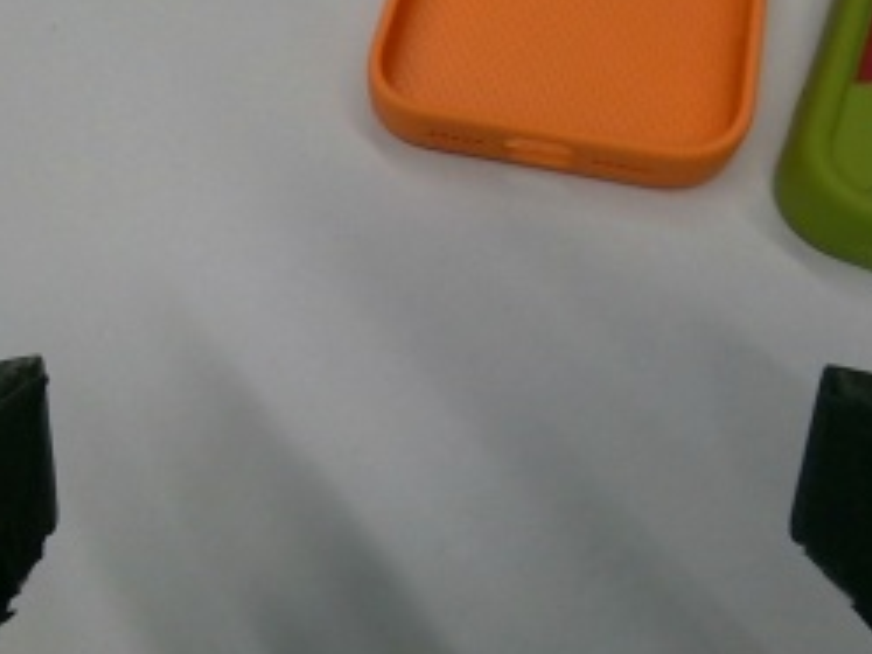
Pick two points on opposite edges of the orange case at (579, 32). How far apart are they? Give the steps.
Real size: about 7.6 cm
Opposite edges: (384, 13), (757, 51)
Size in the image = sqrt((757 - 384)^2 + (51 - 13)^2) = 375 px
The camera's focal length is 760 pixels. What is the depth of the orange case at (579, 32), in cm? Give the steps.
Depth = focal length * real size / size in the image = 760 * 7.6 / 375 = 15.4 cm
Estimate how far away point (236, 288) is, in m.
0.151
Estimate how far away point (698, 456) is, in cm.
12.8
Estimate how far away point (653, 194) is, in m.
0.149
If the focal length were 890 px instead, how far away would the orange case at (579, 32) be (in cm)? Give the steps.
Depth = focal length * real size / size in the image = 890 * 7.6 / 375 = 18.0 cm
